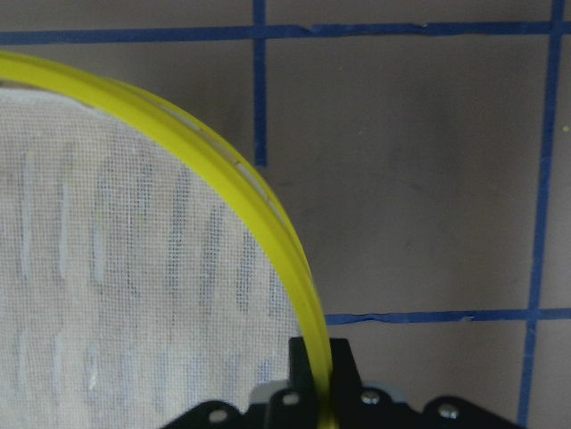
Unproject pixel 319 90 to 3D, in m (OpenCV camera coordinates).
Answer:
(0.026, -0.099, 0.333)

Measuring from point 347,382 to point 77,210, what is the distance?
0.354 ft

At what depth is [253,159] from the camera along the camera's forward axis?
13.40 inches

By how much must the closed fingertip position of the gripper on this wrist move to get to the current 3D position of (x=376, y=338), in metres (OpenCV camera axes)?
(0.067, 0.051, 0.206)

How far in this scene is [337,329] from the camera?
365mm

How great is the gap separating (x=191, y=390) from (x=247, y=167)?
90 millimetres

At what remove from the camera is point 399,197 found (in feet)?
1.14

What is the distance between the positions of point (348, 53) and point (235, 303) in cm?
24.8

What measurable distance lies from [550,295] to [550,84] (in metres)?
0.18

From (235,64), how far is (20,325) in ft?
0.80

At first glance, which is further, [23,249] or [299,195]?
[299,195]

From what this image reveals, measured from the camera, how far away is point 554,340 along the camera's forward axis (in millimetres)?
370

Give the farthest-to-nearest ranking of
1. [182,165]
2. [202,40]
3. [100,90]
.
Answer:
[202,40], [182,165], [100,90]

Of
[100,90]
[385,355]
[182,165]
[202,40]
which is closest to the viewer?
[100,90]

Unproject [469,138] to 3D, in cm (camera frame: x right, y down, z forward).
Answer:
(15.0, -6.3, 34.1)

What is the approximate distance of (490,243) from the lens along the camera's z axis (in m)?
0.35

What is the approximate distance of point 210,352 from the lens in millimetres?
155

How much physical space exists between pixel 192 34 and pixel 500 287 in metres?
0.33

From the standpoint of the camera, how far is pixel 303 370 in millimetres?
132

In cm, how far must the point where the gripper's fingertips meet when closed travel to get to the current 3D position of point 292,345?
1.7

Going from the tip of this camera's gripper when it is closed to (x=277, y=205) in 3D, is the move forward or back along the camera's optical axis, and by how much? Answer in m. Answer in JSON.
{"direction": "back", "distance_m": 0.041}

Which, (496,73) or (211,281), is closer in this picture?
(211,281)

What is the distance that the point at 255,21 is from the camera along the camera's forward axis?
32.3 centimetres

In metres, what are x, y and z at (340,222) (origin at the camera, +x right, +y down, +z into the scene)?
(0.045, 0.007, 0.350)

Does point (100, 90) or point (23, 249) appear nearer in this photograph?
point (100, 90)

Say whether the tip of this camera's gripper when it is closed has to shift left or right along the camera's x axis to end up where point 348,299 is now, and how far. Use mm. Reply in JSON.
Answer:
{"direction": "right", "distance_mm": 41}

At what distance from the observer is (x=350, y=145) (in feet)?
1.11
